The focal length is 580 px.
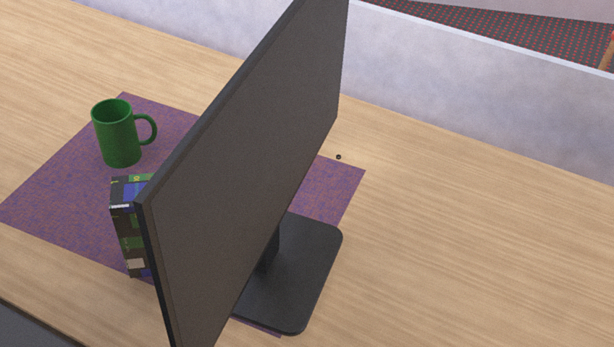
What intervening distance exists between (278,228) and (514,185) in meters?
0.475

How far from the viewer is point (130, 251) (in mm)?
865

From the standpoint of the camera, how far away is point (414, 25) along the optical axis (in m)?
1.238

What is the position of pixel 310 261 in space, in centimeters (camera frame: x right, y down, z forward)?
(0.6, 14.2, 93.8)

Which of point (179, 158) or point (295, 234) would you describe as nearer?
point (179, 158)

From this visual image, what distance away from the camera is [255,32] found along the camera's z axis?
145.6 centimetres

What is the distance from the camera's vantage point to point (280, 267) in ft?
3.041

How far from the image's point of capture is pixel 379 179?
1088 mm

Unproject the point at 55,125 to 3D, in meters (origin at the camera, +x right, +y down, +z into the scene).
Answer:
(-0.499, -0.096, 1.156)

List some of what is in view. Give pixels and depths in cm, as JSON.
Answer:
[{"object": "mug", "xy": [119, 133], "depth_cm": 102.2}, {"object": "monitor", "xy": [249, 189], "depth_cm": 68.0}]

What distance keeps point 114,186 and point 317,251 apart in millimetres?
335

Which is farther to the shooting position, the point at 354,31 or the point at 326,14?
the point at 354,31

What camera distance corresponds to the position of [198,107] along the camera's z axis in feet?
3.980

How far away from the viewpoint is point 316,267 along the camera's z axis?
930 millimetres

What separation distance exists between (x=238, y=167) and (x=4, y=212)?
0.583m

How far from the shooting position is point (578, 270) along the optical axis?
961 mm

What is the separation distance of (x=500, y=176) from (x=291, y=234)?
1.398 ft

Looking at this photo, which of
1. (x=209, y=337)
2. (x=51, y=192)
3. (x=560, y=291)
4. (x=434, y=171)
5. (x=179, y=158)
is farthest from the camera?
(x=434, y=171)
